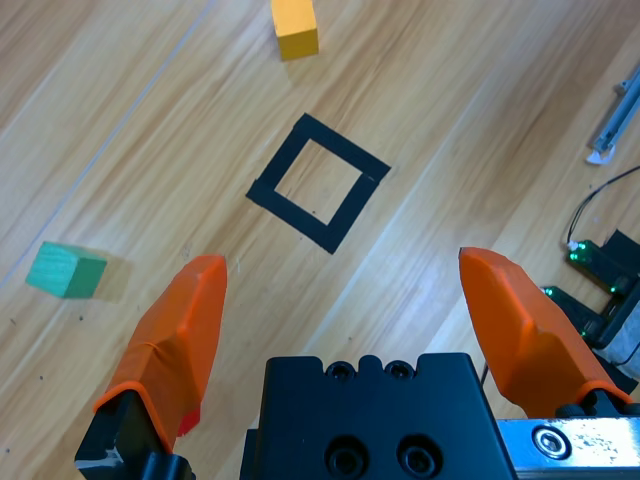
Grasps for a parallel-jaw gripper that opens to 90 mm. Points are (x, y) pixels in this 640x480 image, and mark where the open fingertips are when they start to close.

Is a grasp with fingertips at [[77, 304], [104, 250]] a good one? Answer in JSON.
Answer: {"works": true}

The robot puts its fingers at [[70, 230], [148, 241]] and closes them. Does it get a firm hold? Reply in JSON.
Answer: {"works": false, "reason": "slips"}

